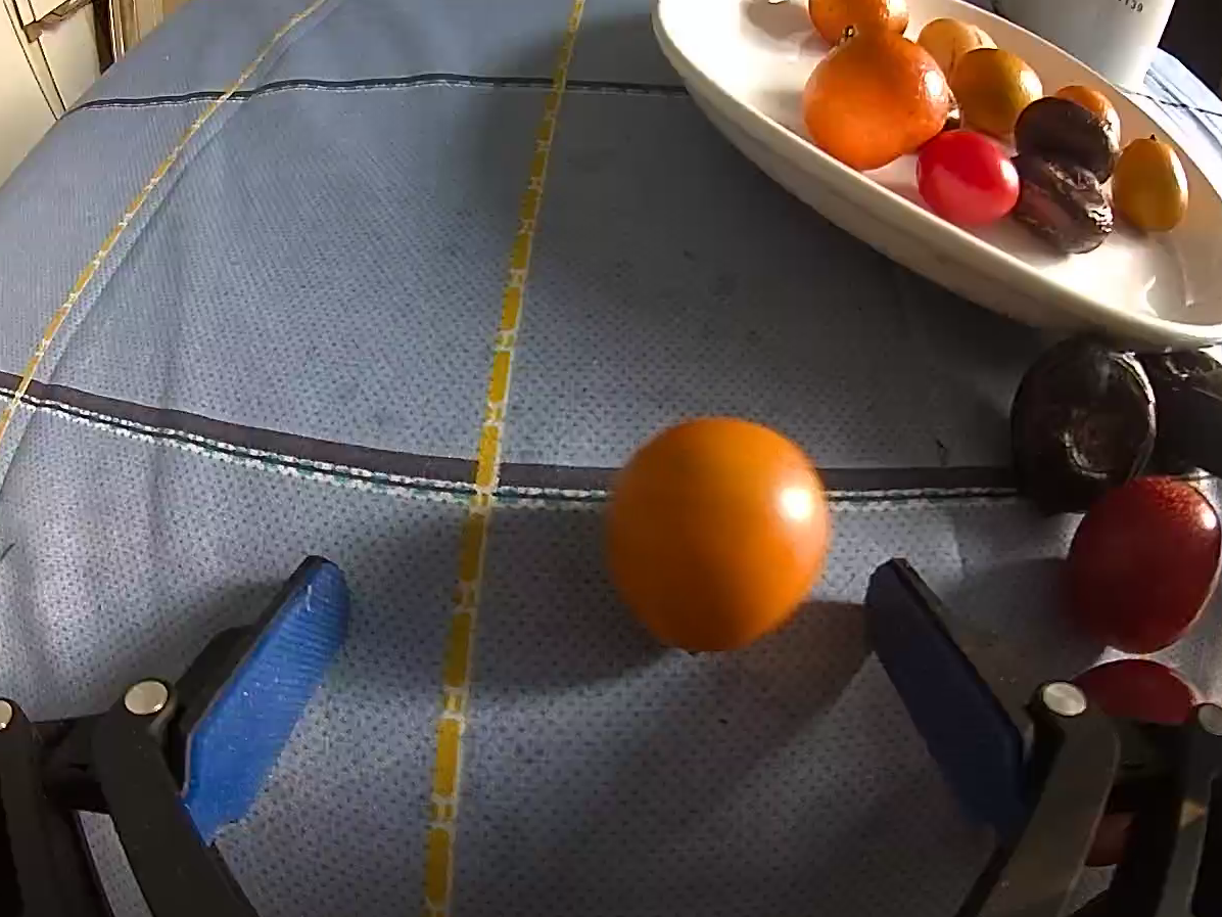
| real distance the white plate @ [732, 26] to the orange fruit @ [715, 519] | 22.5 cm. |
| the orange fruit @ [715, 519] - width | 3.4 cm. |
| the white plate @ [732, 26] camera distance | 22.8 cm. |
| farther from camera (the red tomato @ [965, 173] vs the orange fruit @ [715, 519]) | The red tomato. |
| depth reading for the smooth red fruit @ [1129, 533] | 9.3 cm. |
